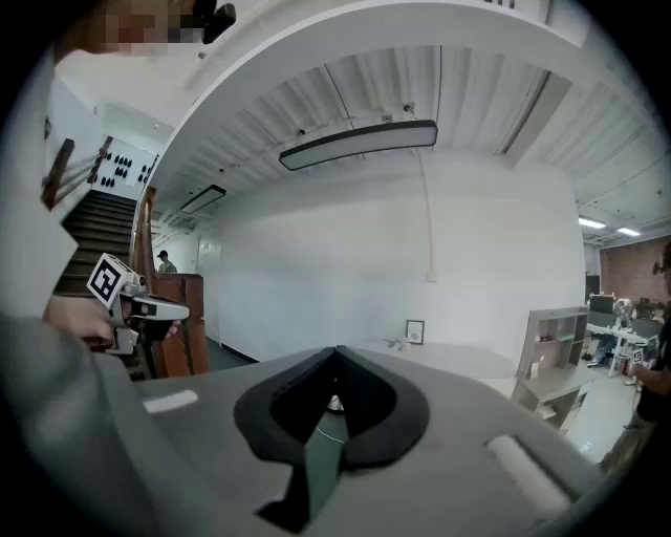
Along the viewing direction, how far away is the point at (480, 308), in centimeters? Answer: 103.7cm, roughly.
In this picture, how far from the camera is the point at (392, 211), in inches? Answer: Around 53.6in.
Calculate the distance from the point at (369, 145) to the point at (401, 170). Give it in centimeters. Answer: Somewhere around 59.7cm.
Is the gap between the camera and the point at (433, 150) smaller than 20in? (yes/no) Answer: no
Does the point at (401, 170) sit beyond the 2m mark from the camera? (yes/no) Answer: no
